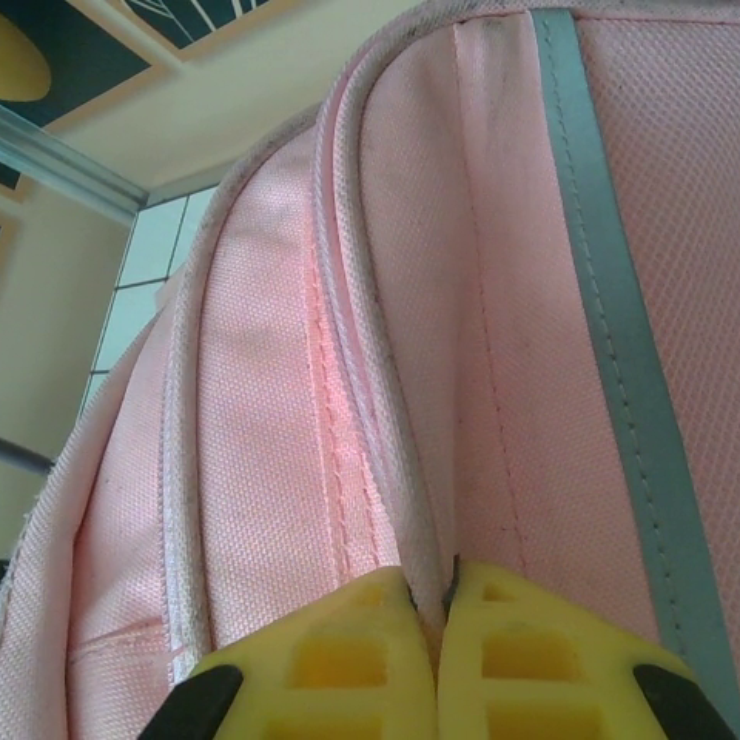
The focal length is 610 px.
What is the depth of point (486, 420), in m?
0.114
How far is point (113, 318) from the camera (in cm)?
67.5
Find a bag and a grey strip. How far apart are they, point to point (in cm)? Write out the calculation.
Bag: at (549, 307), depth: about 12.0 cm
Grey strip: at (639, 401), depth: about 11.1 cm
Gap across the image: about 2.3 cm
Depth gap = 12.0 - 11.1 = 0.9 cm
Distance = sqrt(gap across the image^2 + depth gap^2) = sqrt(2.3^2 + 0.9^2) = 2.5 cm
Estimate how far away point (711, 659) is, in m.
0.099
